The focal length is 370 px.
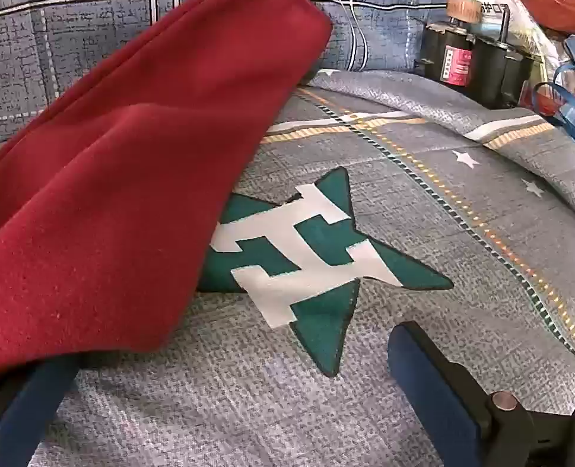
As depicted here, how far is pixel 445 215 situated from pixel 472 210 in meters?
0.018

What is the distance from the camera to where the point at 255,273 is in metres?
0.118

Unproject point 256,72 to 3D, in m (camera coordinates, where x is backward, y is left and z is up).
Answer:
(-0.196, 0.016, 0.092)

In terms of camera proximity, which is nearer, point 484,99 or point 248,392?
point 248,392

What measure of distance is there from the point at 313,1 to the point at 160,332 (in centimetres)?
23.3

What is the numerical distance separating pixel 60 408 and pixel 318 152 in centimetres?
15.0

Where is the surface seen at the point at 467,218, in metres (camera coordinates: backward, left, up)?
(-0.156, -0.085, 0.006)

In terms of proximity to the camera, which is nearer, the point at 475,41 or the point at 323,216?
the point at 323,216

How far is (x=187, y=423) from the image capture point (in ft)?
0.283

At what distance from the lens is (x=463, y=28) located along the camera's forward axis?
260 millimetres

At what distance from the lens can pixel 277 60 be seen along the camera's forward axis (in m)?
0.203

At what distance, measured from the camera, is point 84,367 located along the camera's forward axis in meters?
0.091

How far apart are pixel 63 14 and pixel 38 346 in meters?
0.196

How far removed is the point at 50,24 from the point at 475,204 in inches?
10.13

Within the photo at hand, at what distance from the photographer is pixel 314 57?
219 millimetres

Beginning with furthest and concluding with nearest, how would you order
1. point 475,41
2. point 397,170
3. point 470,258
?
point 475,41
point 397,170
point 470,258

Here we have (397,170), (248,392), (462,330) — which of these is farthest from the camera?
(397,170)

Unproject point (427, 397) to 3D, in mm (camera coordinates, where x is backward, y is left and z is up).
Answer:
(-85, -38, -43)

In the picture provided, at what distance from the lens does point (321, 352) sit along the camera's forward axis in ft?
0.343

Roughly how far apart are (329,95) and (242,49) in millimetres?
60

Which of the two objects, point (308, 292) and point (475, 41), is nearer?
point (308, 292)

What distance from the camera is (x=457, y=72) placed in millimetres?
265

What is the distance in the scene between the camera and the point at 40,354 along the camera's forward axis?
6.9 centimetres
